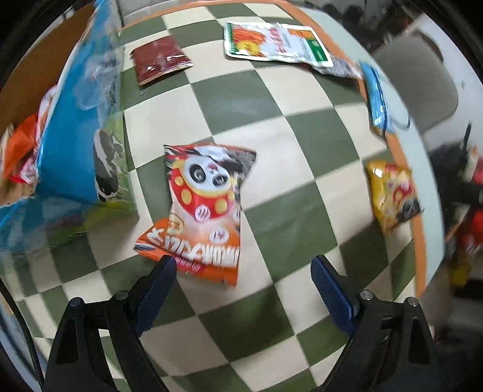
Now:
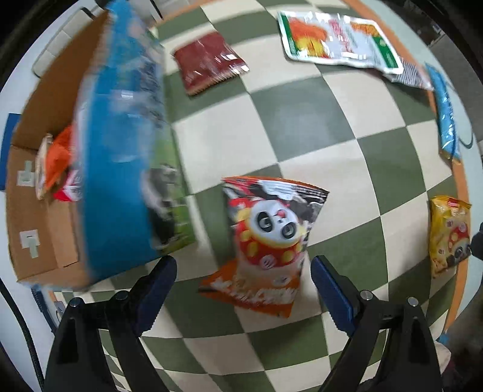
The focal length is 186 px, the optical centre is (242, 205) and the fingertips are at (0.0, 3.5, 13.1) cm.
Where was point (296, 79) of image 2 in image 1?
[232, 72]
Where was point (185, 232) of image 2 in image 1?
[125, 197]
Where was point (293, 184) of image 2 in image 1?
[224, 148]
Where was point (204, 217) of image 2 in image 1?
[143, 189]
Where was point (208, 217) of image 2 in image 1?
[148, 188]
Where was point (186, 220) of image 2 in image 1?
[127, 188]
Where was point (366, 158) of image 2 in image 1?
[295, 131]
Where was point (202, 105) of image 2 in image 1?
[150, 93]
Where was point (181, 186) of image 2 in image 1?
[124, 159]
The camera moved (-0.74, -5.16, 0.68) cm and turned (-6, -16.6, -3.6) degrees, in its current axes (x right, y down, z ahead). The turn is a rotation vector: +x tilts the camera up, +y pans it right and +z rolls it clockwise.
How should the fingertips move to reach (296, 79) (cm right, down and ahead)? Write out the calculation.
Same point in image 1: (232, 72)
Lens distortion: too large to triangulate
Depth by eye ≈ 16.1 cm
Right of the camera ≈ 5.8 cm
Down from the camera ≈ -13.6 cm
Offset = (right, down, depth) − fingertips = (5.8, -13.6, 16.1) − (0.0, 3.5, 13.1) = (5.8, -17.1, 3.0) cm
Is that point where the fingertips would close? no
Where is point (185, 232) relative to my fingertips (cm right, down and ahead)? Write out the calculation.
Same point in image 1: (125, 197)
Lens distortion: significant, but it mostly cancels in the depth
With the camera's turn undone = (125, 197) rotated by (6, 16.6, 3.6) degrees = (191, 174)
Parallax in y = 174 − 232 = -58 px
Pixels from centre = 174 − 205 = -31 px
Depth = (focal length × move down − pixels from centre × move ahead) ÷ parallax = (186 × (-5.16) − (-31) × 0.68) ÷ (-58) = (-959.76 − (-21.08)) ÷ (-58) = -938.68 ÷ (-58) = 16.2 cm
Right of the camera ≈ -5.2 cm
Down from the camera ≈ 2.5 cm
Offset = (right, down, depth) − fingertips = (-5.2, 2.5, 16.2) − (0.0, 3.5, 13.1) = (-5.2, -1.0, 3.1) cm
Is that point where the fingertips would close? no
